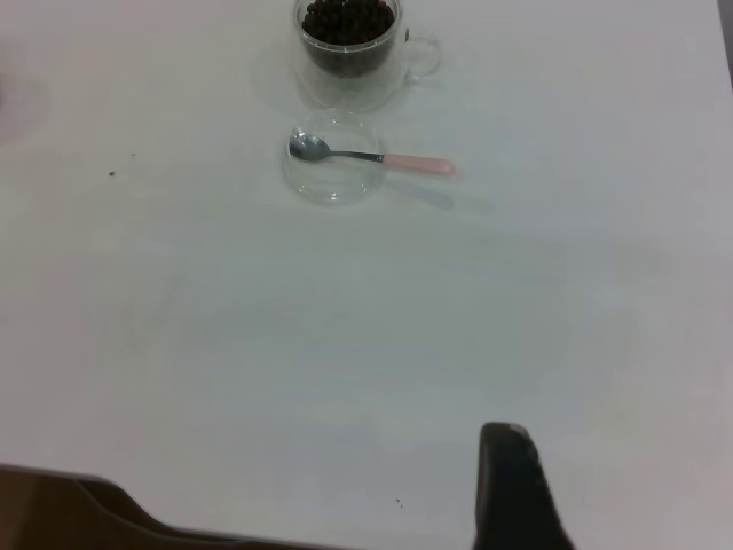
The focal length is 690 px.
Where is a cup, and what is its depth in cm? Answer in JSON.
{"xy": [355, 79], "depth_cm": 57.3}
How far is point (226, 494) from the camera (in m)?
0.45
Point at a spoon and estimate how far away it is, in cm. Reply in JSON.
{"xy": [309, 148], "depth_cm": 57.4}
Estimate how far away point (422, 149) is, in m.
0.58
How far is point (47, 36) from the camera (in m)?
0.64
